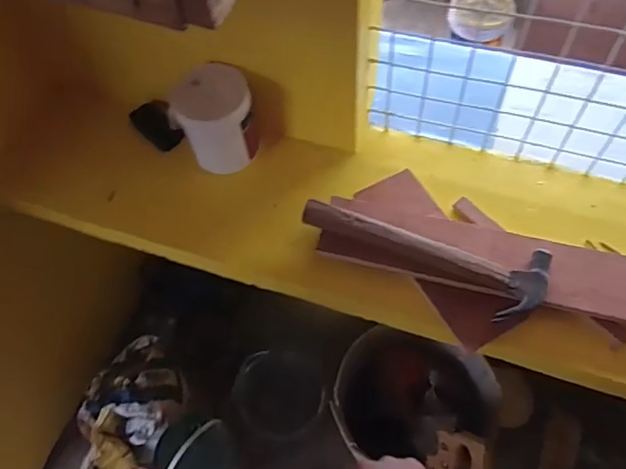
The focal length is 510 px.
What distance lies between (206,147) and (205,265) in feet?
0.642

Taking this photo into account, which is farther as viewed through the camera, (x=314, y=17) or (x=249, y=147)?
(x=249, y=147)

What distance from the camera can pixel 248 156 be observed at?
859 mm

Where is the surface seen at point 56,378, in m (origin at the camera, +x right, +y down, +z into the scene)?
(-0.635, 0.357, 1.272)

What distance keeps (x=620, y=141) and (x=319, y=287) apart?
49.1 centimetres

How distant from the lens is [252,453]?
3.997 feet

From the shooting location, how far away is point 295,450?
3.906 ft

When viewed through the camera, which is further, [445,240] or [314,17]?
[445,240]

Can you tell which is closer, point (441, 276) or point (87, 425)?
point (441, 276)

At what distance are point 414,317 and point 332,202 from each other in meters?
0.215

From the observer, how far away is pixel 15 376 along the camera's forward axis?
113.7cm

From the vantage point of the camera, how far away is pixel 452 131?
2.808 feet

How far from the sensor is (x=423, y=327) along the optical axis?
734 millimetres

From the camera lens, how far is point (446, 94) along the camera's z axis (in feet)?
2.559

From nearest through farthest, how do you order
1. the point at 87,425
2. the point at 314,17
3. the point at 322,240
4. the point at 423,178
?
1. the point at 314,17
2. the point at 322,240
3. the point at 423,178
4. the point at 87,425

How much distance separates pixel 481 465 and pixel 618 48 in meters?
0.607

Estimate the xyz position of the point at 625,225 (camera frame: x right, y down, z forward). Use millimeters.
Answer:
(482, -14, 791)

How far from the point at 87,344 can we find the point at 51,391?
0.450ft

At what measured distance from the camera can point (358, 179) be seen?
855 millimetres

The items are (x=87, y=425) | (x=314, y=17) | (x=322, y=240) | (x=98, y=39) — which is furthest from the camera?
(x=87, y=425)

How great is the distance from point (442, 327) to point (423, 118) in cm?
34.6

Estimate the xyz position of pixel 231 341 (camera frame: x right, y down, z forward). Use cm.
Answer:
(-23.8, 31.3, 149.6)

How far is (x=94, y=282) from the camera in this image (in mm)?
1299
